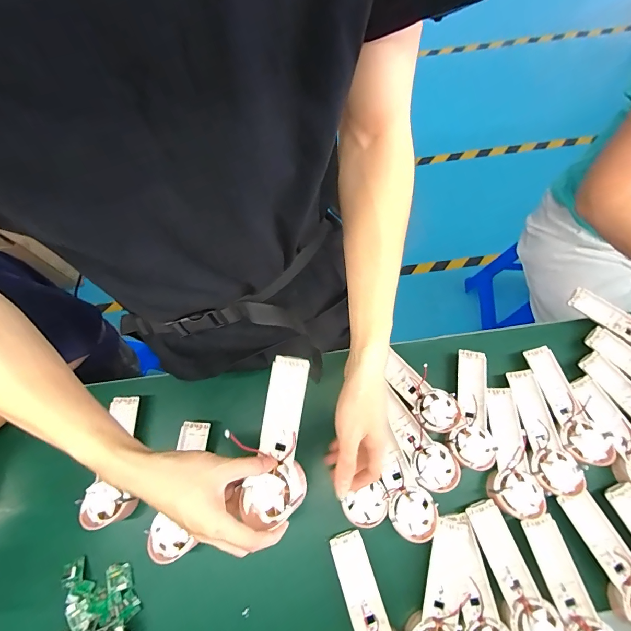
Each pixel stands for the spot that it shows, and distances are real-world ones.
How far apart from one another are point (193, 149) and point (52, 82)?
6.9 centimetres

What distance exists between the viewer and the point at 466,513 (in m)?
0.489

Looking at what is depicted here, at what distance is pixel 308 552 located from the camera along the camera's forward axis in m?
0.549

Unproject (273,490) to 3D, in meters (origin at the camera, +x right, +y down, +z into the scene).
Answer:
(-0.044, 0.184, 0.369)

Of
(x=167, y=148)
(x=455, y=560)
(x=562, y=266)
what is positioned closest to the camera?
(x=167, y=148)

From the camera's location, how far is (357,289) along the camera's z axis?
36.6 cm

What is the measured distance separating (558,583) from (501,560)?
72 millimetres

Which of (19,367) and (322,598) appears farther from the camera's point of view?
(322,598)

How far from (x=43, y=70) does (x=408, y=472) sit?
0.542 meters

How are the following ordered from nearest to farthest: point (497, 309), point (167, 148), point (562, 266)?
point (167, 148), point (562, 266), point (497, 309)

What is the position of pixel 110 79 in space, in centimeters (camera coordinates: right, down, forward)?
(-9.9, -11.4, 16.9)

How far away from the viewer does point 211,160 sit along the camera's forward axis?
21.7 centimetres

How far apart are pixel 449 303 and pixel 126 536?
1344 millimetres

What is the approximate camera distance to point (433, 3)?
0.701 feet

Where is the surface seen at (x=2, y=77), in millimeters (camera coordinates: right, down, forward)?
(-136, -103, 152)

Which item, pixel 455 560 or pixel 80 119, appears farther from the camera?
pixel 455 560

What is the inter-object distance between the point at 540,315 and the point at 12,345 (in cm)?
102.7

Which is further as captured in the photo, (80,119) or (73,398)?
(73,398)

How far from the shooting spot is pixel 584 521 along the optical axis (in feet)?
1.580

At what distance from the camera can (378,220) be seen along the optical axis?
345mm

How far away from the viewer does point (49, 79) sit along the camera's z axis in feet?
0.525

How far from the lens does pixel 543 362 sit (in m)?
0.561

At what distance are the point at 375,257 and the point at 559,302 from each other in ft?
2.229
